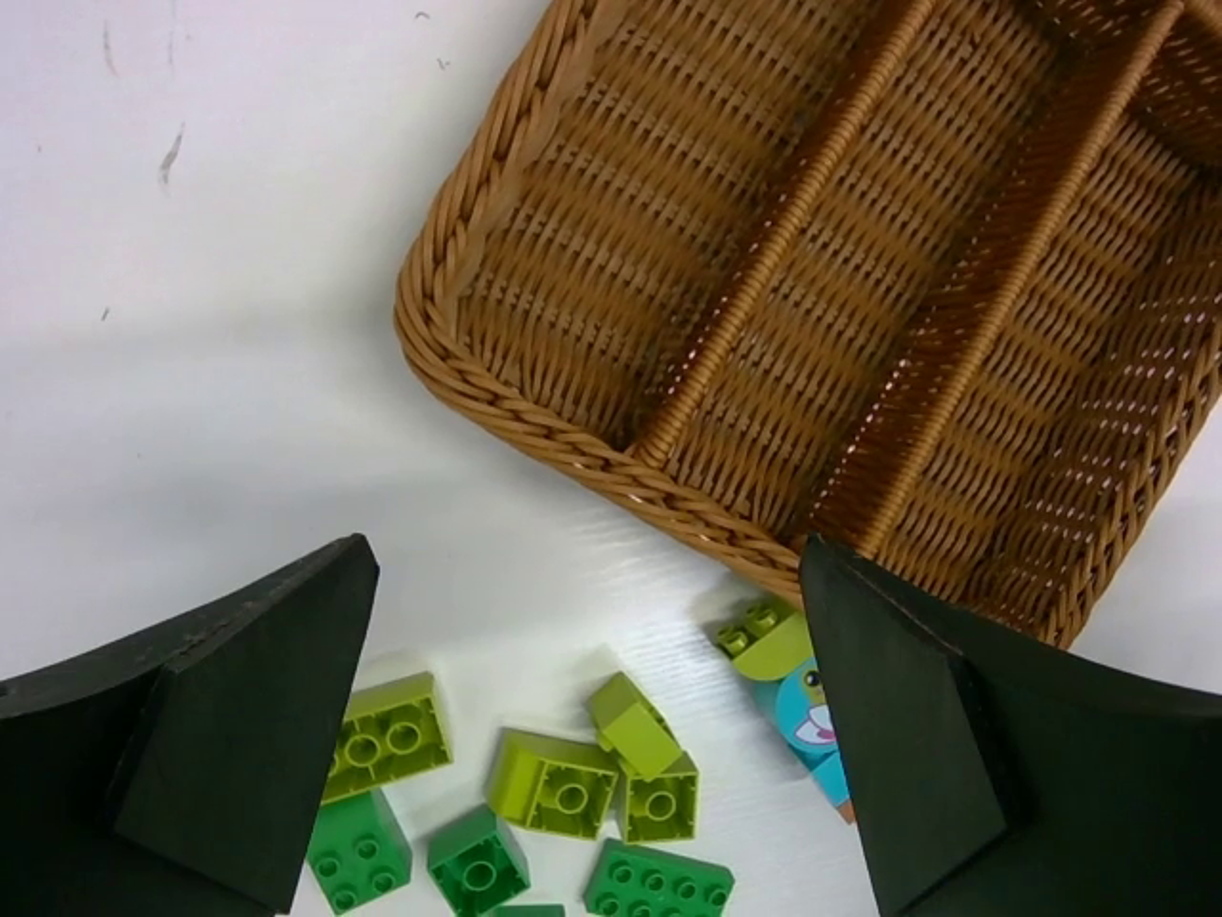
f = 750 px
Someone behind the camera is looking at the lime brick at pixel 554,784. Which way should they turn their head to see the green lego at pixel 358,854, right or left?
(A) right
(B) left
B
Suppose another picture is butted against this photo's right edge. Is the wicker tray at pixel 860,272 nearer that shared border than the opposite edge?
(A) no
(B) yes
B
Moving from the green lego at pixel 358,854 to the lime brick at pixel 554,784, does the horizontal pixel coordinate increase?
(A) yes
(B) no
A
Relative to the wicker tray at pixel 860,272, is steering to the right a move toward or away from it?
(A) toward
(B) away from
A
